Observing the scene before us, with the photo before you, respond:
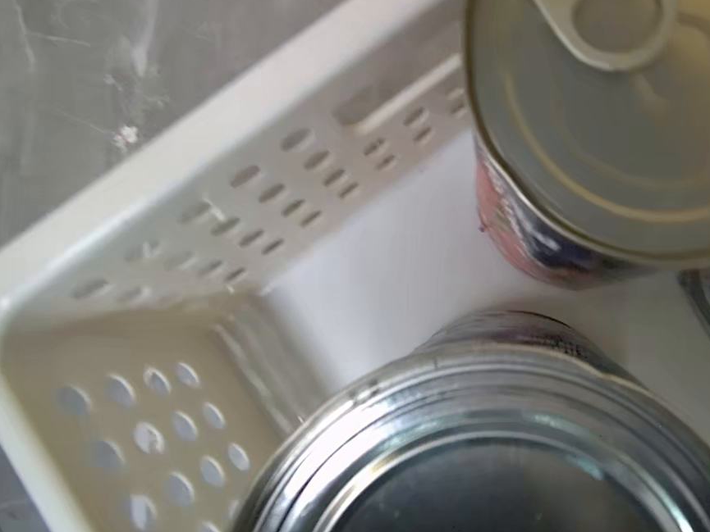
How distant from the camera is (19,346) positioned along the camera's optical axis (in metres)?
0.148

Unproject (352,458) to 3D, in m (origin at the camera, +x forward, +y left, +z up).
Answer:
(0.083, -0.001, -0.026)

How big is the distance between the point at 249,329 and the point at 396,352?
54 millimetres

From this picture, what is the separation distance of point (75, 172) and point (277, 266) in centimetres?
8.9

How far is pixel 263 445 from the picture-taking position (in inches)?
7.97

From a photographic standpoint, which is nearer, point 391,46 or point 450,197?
point 391,46

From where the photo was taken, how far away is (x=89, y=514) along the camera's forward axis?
0.140 m

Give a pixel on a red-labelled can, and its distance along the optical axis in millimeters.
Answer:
[665, 48], 90 millimeters

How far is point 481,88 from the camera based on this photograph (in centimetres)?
9.7

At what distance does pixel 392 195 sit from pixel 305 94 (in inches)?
3.12

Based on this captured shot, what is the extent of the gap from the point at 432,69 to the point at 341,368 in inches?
4.13

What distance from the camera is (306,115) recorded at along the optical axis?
0.139 m

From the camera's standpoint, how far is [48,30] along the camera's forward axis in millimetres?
247

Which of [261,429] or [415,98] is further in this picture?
[261,429]

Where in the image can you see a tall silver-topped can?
(432, 491)

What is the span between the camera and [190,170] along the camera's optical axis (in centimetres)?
13.7

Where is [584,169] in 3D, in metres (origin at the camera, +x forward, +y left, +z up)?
(0.092, -0.041, 0.016)

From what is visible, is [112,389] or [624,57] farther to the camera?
[112,389]

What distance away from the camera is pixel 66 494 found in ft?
0.459
